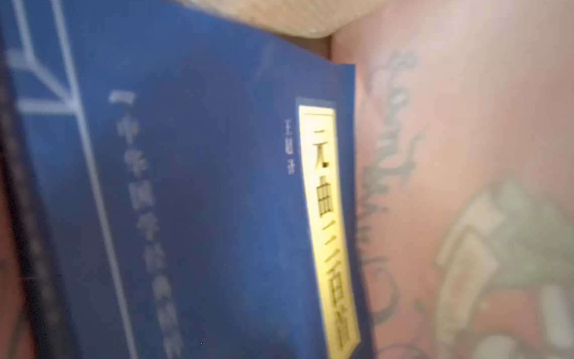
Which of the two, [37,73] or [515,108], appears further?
[515,108]

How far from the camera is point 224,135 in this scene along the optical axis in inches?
2.94

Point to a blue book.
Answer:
[201,233]

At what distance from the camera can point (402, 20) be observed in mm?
119

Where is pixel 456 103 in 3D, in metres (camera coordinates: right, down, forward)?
(0.047, -0.020, 0.112)

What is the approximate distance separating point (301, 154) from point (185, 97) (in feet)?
0.149

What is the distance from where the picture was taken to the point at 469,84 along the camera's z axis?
0.108 m

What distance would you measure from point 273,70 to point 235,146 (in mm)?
24

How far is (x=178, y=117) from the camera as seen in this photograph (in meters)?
0.064

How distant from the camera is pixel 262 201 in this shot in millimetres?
87

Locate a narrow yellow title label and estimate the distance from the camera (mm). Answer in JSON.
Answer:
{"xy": [329, 233], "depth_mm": 119}

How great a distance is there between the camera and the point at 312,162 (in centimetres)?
10.8

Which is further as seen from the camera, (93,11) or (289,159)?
(289,159)

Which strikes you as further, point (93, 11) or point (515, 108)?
point (515, 108)

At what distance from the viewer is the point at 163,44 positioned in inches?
2.44

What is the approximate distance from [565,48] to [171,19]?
0.089 meters

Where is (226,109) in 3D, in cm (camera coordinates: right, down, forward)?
(-1.4, -1.4, 7.5)

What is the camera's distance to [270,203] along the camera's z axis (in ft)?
0.296
